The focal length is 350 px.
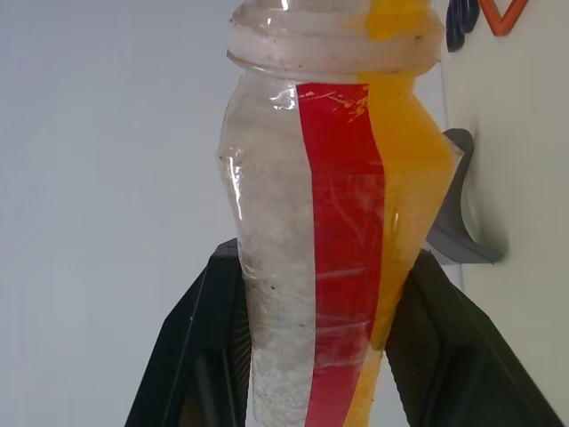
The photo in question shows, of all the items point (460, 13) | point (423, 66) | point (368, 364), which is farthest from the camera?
point (460, 13)

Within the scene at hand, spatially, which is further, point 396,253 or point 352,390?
point 352,390

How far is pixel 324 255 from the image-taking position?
6.3cm

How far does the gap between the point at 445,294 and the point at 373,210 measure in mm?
22

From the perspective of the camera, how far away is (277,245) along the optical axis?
2.50 inches

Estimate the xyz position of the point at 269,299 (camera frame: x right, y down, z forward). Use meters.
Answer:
(-0.003, 0.017, 0.070)

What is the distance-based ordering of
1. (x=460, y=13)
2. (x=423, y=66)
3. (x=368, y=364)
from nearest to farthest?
(x=423, y=66), (x=368, y=364), (x=460, y=13)

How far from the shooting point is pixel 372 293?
68mm

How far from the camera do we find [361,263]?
64 mm

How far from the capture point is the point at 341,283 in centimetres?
6.6

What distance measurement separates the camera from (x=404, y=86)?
0.201ft

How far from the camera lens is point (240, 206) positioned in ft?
0.208

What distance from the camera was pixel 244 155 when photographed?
6.1 cm

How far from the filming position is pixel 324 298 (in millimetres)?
68

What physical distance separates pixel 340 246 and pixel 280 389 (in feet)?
0.155

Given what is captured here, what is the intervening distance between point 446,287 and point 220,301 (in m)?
0.042

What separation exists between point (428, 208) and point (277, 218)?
27mm

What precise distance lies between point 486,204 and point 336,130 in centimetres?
46.9

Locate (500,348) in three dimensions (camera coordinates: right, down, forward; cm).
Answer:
(3.9, 2.4, 6.2)

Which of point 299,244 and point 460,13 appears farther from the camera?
point 460,13

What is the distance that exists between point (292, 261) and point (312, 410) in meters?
0.051

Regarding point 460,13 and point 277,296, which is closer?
point 277,296

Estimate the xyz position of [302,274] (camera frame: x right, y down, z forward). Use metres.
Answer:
(0.004, 0.011, 0.065)
